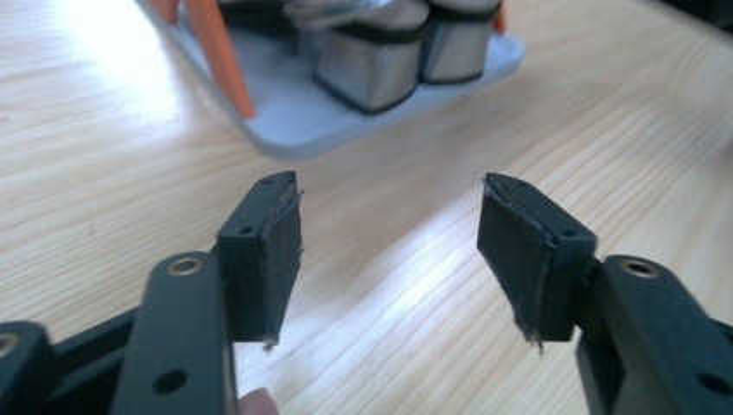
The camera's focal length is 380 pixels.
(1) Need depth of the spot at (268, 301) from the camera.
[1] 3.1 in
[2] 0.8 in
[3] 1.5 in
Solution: 1
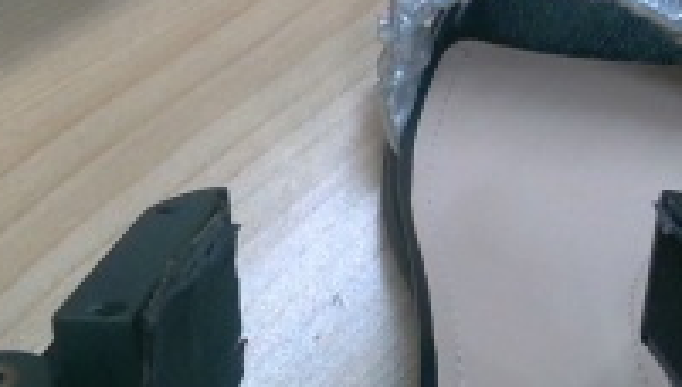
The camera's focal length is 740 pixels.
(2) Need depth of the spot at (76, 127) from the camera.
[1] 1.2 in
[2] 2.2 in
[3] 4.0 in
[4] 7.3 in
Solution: 4
